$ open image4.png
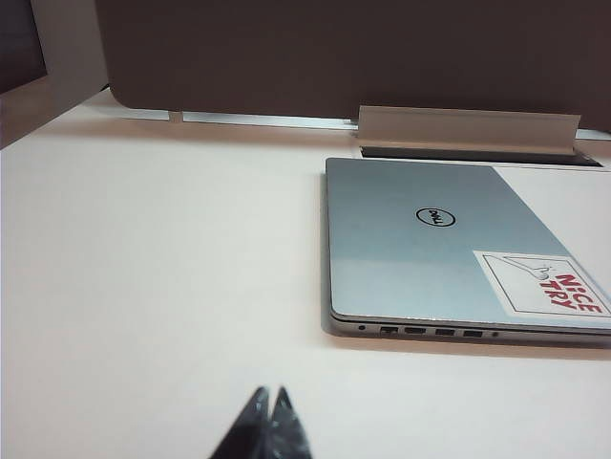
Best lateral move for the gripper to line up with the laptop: right.
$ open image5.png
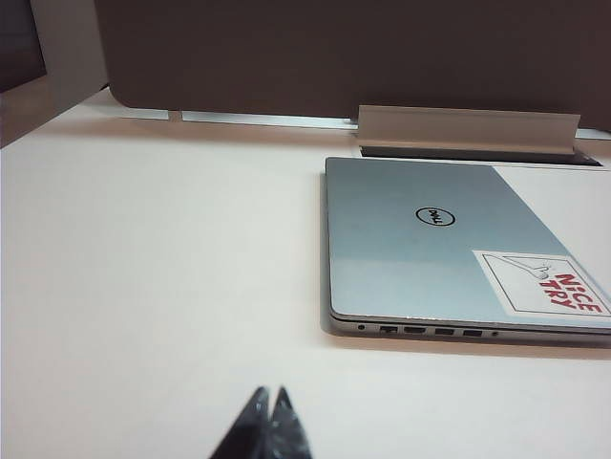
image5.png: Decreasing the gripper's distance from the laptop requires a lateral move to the right.
